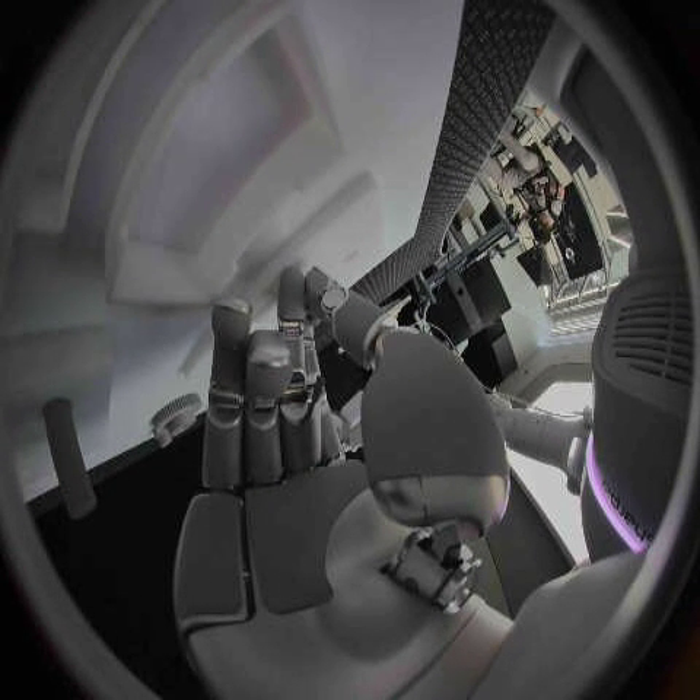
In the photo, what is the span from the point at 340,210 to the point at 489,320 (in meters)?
1.233

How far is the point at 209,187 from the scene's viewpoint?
44 mm

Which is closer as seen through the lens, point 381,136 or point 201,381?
point 381,136

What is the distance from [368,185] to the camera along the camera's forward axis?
0.090m

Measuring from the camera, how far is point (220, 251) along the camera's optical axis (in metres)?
0.069

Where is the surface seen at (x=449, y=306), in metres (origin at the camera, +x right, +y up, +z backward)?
(0.643, 0.205, -1.086)

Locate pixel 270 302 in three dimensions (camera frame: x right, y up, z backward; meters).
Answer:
(-0.054, 0.027, -0.137)

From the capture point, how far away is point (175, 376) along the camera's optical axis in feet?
0.406

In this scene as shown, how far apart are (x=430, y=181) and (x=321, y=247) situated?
0.112 m

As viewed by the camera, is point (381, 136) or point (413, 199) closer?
point (381, 136)

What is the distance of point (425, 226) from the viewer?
23.3cm

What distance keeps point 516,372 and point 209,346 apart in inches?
156.40

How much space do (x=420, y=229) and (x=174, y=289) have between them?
268 mm

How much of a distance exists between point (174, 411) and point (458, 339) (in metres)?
1.274

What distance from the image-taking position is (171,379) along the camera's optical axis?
0.120m

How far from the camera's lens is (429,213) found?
0.660ft

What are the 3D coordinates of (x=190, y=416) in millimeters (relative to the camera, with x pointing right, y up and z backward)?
(-170, -60, -172)

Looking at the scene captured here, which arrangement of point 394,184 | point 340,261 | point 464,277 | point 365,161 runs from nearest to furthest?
point 365,161 < point 394,184 < point 340,261 < point 464,277

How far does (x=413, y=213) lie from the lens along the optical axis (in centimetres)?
16.3

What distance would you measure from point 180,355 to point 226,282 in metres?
0.063

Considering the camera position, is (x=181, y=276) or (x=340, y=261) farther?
(x=340, y=261)

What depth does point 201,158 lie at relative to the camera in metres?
0.035

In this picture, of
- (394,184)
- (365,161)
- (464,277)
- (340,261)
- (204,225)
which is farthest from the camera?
(464,277)
